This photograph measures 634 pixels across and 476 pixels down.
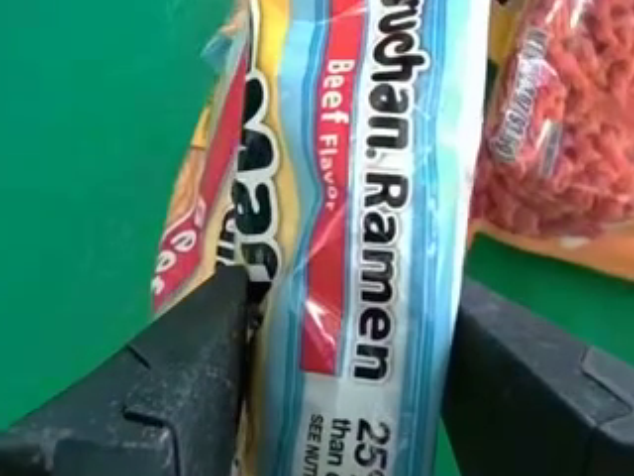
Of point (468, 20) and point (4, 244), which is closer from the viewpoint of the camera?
point (468, 20)

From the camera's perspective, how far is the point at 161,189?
0.687 feet

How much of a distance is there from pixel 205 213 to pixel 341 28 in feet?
0.146

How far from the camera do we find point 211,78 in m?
0.227

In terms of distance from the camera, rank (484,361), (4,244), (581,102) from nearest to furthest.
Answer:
(484,361)
(581,102)
(4,244)

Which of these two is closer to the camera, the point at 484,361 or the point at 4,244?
the point at 484,361

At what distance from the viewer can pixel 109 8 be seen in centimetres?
25.1

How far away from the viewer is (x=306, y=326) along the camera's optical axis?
0.089 meters

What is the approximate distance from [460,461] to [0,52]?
238mm

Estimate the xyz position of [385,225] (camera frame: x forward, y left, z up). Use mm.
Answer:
(87, -9, 2)

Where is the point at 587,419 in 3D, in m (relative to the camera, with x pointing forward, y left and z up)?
(0.064, -0.026, -0.017)

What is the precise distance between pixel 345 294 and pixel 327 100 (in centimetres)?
2.8

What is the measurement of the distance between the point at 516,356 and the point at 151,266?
142 millimetres

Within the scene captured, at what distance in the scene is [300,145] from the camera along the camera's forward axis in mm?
94

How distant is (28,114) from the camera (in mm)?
233

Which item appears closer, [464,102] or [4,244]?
[464,102]

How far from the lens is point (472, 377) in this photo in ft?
0.293

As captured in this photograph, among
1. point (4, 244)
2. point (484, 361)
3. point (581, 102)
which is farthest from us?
point (4, 244)

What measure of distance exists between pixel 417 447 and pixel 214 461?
27mm

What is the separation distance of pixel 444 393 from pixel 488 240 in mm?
95

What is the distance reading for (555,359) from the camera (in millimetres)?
75

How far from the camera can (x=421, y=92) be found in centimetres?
8.8

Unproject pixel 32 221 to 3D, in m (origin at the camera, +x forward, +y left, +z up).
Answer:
(0.212, 0.095, 0.006)
